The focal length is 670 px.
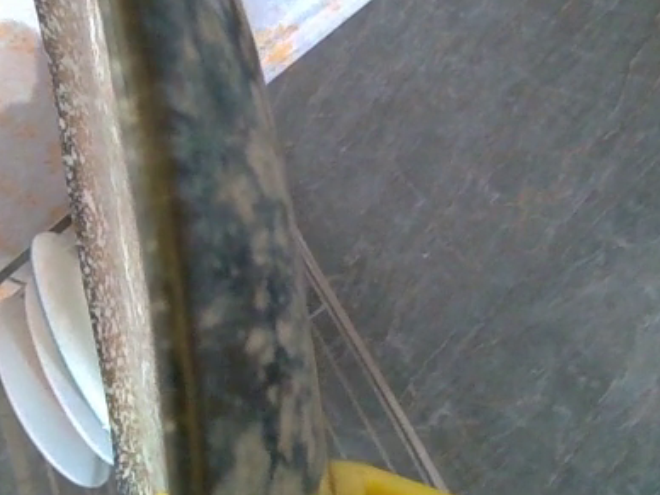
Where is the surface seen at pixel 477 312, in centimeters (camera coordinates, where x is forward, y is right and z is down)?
(53.0, 11.5, 5.1)

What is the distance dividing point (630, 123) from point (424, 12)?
21.5cm

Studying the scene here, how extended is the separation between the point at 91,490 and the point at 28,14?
0.445 m

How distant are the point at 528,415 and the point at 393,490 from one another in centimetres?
44.6

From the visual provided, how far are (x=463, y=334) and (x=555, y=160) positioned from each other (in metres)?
0.155

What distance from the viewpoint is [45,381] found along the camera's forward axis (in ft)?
1.651

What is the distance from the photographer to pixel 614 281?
49.3 cm

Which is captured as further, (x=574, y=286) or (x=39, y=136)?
(x=39, y=136)

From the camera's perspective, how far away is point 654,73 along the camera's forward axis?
1.702 ft

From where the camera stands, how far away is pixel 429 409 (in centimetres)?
52.6

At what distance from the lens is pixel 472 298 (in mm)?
534

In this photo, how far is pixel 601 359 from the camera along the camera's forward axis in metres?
0.484

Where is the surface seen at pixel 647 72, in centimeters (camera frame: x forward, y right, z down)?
(52.1, 24.5, -13.5)

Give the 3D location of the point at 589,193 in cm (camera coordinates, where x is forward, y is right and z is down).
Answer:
(51.7, 19.8, -4.2)

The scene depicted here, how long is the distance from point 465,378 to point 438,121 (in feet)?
0.728

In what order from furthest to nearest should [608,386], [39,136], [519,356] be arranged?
[39,136] > [519,356] > [608,386]

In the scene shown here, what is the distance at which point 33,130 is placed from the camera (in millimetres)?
594

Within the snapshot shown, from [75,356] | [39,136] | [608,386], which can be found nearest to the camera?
[75,356]

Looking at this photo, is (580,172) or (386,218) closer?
(580,172)

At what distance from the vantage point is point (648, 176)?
50.1 cm

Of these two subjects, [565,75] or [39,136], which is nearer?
[565,75]

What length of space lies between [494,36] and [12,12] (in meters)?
0.396

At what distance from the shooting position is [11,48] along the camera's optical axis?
0.518 meters
